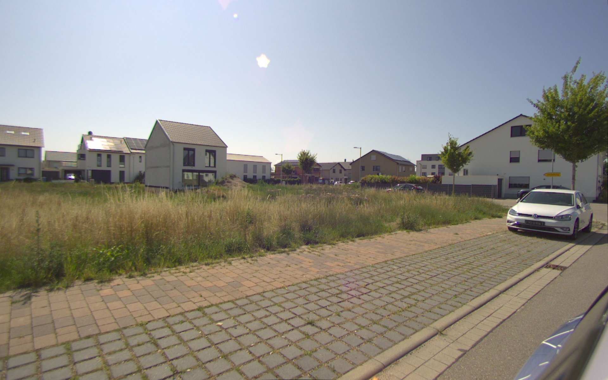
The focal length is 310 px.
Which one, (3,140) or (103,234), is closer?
(103,234)

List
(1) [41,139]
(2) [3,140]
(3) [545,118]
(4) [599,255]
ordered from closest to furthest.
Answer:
1. (4) [599,255]
2. (3) [545,118]
3. (2) [3,140]
4. (1) [41,139]

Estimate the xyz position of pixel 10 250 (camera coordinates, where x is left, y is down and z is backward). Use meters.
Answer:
(3.98, 0.85, -4.33)

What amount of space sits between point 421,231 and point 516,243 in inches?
92.4

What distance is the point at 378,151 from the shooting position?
261 ft

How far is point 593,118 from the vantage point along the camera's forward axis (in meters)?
12.8

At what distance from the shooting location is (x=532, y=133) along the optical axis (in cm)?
1481

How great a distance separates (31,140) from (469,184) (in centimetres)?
6538

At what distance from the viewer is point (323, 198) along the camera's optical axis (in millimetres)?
21990

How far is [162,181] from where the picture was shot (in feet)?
142

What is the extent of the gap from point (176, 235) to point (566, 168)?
1589 inches

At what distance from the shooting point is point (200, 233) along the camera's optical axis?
5.95 meters

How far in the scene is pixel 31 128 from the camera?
5505 cm

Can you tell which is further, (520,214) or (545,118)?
(545,118)

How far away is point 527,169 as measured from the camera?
35121 millimetres

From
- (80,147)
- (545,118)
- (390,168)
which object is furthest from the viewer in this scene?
(390,168)

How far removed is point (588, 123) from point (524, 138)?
26337 millimetres

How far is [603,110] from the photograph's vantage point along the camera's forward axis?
41.4ft

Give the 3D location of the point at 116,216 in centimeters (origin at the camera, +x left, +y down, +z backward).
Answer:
(318, 50, -545)

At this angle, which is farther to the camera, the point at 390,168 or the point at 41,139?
the point at 390,168

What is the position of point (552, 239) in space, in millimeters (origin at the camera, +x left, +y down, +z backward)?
(-7228, 1457, -8998)

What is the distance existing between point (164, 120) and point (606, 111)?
1819 inches

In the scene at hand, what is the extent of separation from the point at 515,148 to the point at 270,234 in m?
38.8
